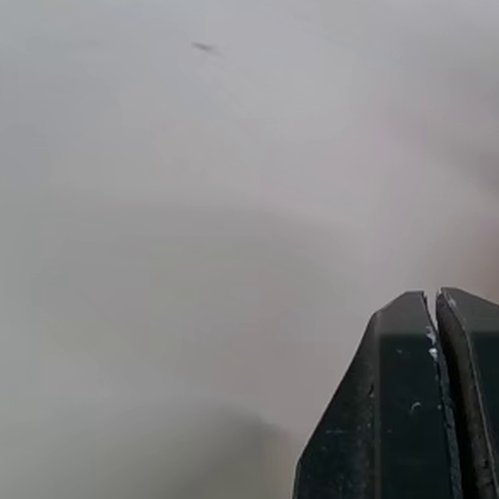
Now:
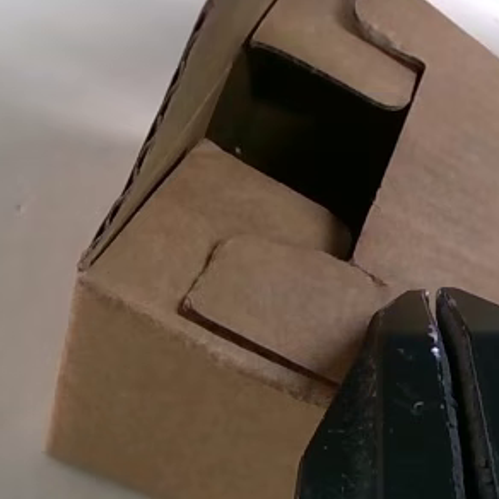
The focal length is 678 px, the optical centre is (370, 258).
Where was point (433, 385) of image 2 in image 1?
on the gripper
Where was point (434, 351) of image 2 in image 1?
on the gripper
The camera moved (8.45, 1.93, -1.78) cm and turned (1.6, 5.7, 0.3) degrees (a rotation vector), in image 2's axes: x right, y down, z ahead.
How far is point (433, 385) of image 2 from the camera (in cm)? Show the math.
Same point in image 1: it moves with the camera, so can't triangulate
Depth by eye ≈ 6.9 cm
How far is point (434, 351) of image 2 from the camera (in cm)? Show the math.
Same point in image 1: it moves with the camera, so can't triangulate
Depth by eye ≈ 7.6 cm
